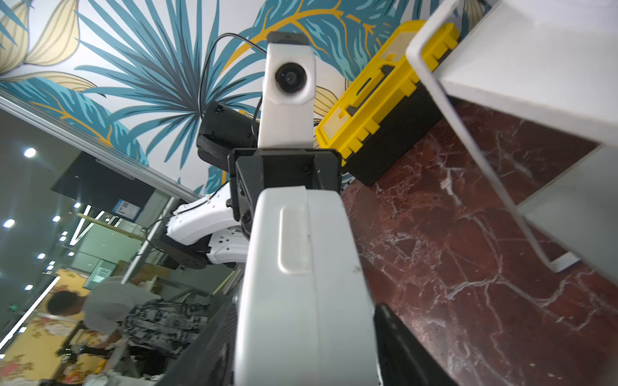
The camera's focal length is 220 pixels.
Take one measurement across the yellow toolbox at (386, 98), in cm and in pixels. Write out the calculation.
Real size ~ 21.7 cm
Endpoints: (358, 75), (427, 130)
Size in pixels = sqrt((427 - 358)**2 + (130 - 75)**2) = 88 px
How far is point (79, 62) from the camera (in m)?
0.495
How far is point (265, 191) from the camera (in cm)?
10.5
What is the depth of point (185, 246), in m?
0.429
